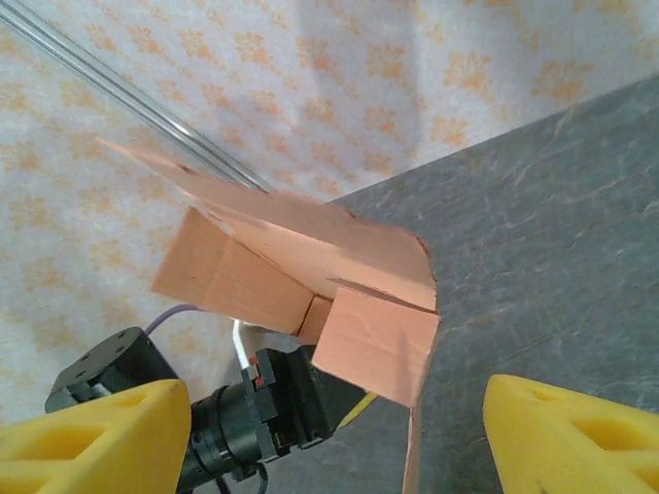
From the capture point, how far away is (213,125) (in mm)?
725

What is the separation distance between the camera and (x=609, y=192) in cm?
33.9

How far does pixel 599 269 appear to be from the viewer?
1.015 feet

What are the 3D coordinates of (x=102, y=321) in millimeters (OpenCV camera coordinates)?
(-381, 128, 658)

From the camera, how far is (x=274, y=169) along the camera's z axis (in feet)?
2.556

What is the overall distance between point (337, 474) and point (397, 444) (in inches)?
3.22

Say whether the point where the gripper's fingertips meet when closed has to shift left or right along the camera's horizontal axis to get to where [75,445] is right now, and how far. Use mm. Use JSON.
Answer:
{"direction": "left", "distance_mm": 47}

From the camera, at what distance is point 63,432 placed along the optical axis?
0.071m

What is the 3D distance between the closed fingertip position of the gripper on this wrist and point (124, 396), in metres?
0.045

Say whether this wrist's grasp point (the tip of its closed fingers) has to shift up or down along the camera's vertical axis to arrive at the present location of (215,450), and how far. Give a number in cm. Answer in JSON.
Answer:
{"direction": "down", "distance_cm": 10.2}

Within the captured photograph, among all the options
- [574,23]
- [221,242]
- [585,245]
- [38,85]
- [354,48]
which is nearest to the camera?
[221,242]

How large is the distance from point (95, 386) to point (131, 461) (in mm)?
211

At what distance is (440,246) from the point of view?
18.50 inches

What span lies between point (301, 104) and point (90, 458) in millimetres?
583

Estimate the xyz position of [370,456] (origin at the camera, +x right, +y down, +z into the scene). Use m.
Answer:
(0.035, 0.203, 0.381)

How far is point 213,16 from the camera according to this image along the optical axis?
20.21 inches

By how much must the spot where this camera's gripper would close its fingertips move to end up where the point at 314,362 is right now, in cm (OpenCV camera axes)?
(-0.8, 1.3, 6.9)

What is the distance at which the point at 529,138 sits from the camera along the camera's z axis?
0.452 metres

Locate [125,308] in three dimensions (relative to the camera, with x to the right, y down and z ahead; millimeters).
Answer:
(-354, 110, 679)

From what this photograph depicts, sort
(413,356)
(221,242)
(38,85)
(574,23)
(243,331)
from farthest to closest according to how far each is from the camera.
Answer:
(38,85) > (574,23) > (243,331) > (221,242) > (413,356)

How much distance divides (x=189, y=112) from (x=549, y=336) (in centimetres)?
66.7

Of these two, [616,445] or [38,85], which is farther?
[38,85]

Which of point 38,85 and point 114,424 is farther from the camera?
point 38,85

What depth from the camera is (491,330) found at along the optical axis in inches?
13.98

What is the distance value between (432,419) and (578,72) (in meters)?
0.363

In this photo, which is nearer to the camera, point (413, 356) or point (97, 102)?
point (413, 356)

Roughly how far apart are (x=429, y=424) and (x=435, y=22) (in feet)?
1.282
